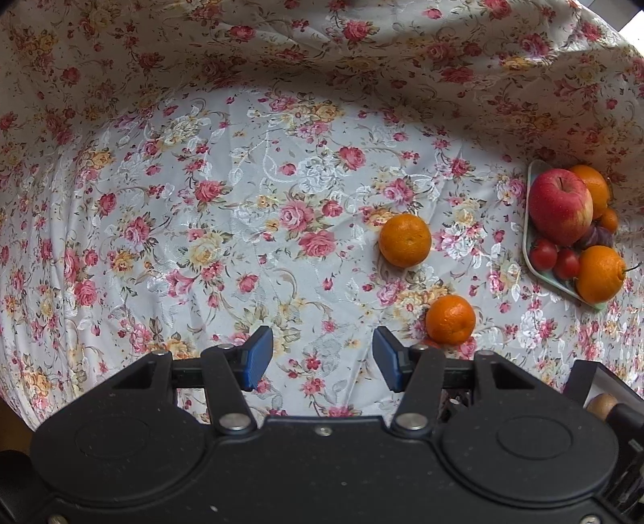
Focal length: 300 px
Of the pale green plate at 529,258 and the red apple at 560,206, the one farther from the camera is the pale green plate.
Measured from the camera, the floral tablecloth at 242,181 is 25.5 centimeters away.
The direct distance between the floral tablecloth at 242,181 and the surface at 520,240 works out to 28.9 centimeters.
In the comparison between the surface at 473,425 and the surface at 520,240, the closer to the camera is the surface at 473,425.
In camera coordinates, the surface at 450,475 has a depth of 4.3 centimeters.
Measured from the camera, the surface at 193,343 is 22.6 centimeters away.
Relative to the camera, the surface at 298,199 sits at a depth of 25.6 centimeters.
